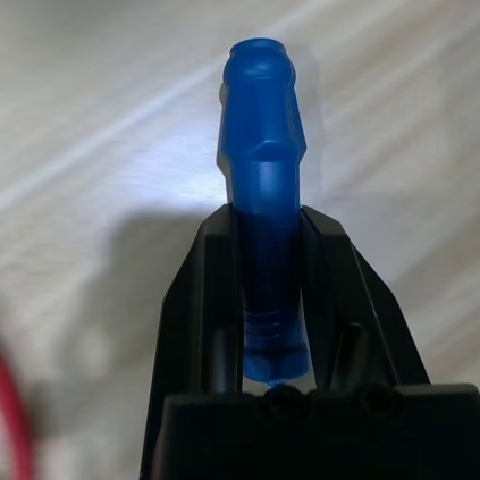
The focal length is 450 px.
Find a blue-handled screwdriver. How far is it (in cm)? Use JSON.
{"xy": [263, 161], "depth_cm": 11.7}
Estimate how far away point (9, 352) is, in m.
0.13
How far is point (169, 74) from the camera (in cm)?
14.0
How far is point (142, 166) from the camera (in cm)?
13.9
